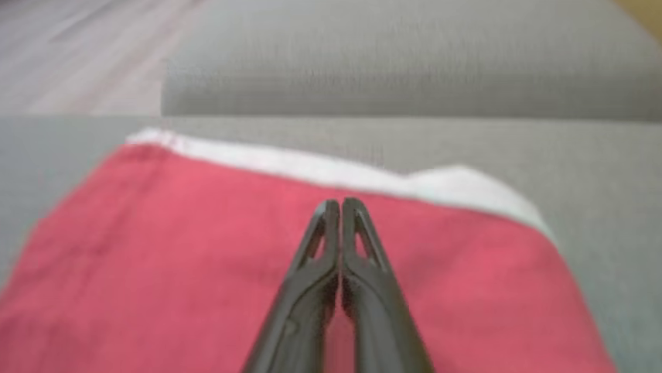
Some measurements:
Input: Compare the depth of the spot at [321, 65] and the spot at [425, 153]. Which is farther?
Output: The spot at [321, 65].
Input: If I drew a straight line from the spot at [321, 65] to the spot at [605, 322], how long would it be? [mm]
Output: 319 mm.
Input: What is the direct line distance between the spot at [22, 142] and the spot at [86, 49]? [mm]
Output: 1370 mm.
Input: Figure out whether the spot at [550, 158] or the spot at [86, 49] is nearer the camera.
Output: The spot at [550, 158].
